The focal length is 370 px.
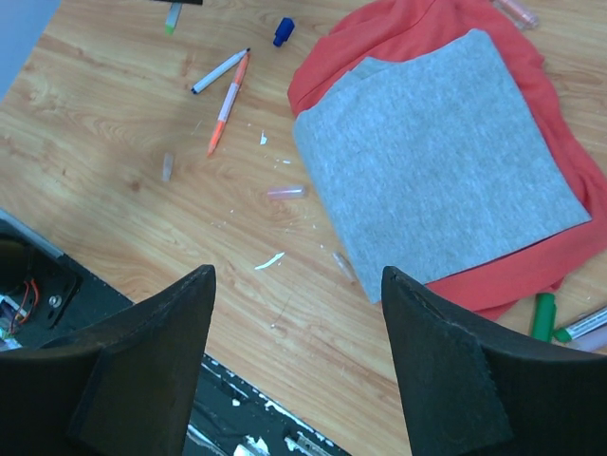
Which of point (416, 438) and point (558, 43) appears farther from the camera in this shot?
point (558, 43)

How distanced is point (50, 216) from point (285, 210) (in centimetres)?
33.4

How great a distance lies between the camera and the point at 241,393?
34.6 cm

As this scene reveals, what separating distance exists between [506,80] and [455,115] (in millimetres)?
48

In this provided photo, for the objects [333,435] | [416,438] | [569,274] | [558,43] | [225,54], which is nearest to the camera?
[416,438]

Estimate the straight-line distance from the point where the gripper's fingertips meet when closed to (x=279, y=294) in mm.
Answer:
214

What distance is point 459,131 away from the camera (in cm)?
30.0

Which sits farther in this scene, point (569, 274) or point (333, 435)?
point (333, 435)

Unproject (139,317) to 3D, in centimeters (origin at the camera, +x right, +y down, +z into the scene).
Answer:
(-4.0, 2.3, 9.2)

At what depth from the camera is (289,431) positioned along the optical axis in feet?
1.061

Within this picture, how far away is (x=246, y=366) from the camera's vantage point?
13.78 inches

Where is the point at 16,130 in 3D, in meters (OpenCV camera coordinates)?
(-0.433, -0.145, 0.556)

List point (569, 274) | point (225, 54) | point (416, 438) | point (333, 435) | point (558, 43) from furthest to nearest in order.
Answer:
point (225, 54)
point (558, 43)
point (333, 435)
point (569, 274)
point (416, 438)

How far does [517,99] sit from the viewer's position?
0.292 m

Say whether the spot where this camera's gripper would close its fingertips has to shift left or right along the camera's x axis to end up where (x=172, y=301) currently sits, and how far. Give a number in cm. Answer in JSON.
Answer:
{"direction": "left", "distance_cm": 3.0}

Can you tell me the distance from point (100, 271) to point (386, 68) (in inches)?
15.25

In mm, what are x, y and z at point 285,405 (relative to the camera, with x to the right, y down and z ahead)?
(-13, 161, 329)

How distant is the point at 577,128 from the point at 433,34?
0.150 m

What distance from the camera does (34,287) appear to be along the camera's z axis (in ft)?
1.473

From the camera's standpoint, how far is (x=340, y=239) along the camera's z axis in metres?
0.330

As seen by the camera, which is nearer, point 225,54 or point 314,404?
point 314,404

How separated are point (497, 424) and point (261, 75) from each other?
1.418ft

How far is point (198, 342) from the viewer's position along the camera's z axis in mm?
126

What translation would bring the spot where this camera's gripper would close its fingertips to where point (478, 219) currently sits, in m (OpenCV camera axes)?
(0.143, -0.024, 0.133)

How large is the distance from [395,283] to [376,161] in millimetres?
211

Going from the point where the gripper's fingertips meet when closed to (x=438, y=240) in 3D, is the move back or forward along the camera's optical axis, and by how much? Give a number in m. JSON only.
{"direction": "forward", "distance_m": 0.143}

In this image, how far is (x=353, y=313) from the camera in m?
0.331
